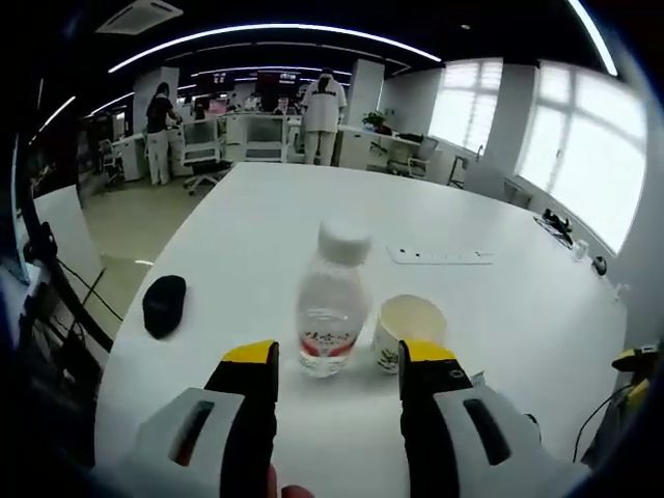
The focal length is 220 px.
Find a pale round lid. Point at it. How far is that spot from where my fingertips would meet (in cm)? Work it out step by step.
Where the fingertips would meet: at (334, 332), depth ≈ 12.4 cm
Pale round lid: at (344, 241), depth ≈ 11.4 cm
Ahead = object depth - fingertip depth = 11.4 - 12.4 = -1.0 cm
Right of the fingertips ≈ 0.6 cm
Down from the fingertips ≈ -5.4 cm
Straight-line distance = √(ahead² + right² + down²) = √((-1.0)² + 0.6² + (-5.4)²) = 5.5 cm
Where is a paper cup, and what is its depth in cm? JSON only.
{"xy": [407, 316], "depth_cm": 20.2}
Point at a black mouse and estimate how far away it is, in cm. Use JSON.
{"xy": [164, 296], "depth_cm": 21.8}
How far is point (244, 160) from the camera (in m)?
2.027
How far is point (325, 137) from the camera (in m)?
2.070
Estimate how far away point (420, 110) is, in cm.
357.7
